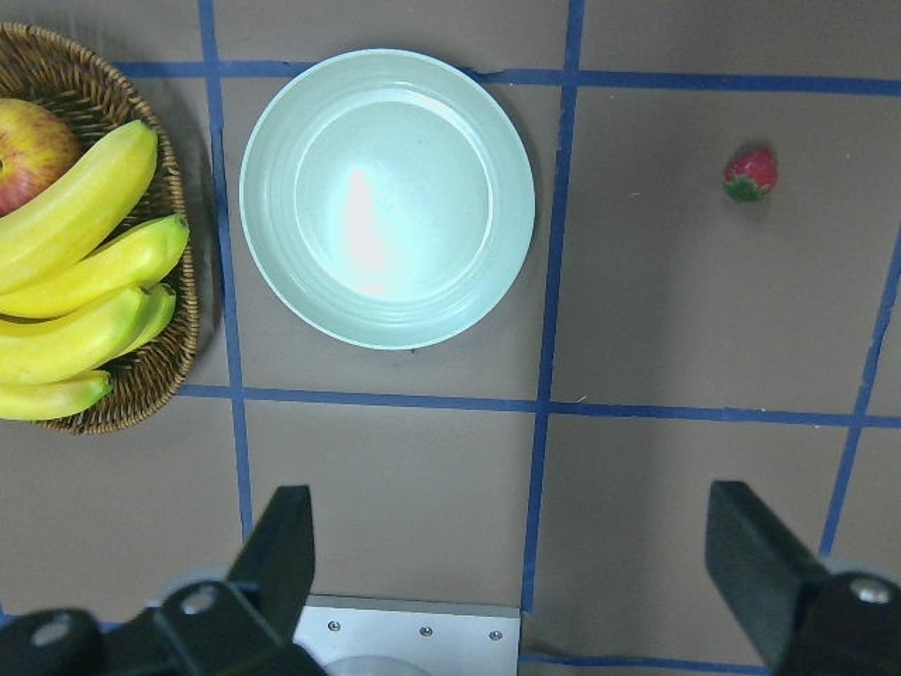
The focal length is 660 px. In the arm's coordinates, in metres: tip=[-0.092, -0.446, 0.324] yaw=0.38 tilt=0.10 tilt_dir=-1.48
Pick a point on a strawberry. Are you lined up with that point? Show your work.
Strawberry: at (749, 182)
Spot straight below the gripper: (501, 257)
Offset right in the image ≈ 0.158 m
Offset up in the image ≈ 0.049 m
Image right, in the arm's axes = (cos(yaw), sin(yaw)) = (cos(0.38), sin(0.38)) = (0.929, 0.371)
Image up, in the arm's axes = (-sin(yaw), cos(yaw)) = (-0.371, 0.929)
Move = offset right × image right + offset up × image up = 0.158 × (0.929, 0.371) + 0.049 × (-0.371, 0.929) = (0.129, 0.104) m
Target = tip + move = (-0.092, -0.446) + (0.129, 0.104) = (0.037, -0.342) m
Distance to move = √(0.129² + 0.104²) = 0.166 m
Lined up (within 0.02 m)? 0.166 ≥ 0.02, so no
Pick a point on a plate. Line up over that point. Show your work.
Plate: at (386, 189)
Spot straight below the gripper: (501, 257)
Offset right in the image ≈ -0.077 m
Offset up in the image ≈ 0.046 m
Image right, in the arm's axes = (cos(yaw), sin(yaw)) = (cos(0.38), sin(0.38)) = (0.929, 0.371)
Image up, in the arm's axes = (-sin(yaw), cos(yaw)) = (-0.371, 0.929)
Move = offset right × image right + offset up × image up = -0.077 × (0.929, 0.371) + 0.046 × (-0.371, 0.929) = (-0.089, 0.014) m
Target = tip + move = (-0.092, -0.446) + (-0.089, 0.014) = (-0.181, -0.432) m
Distance to move = √((-0.089)² + 0.014²) = 0.090 m
Already lined up (within 0.02 m)? 0.090 ≥ 0.02, so no
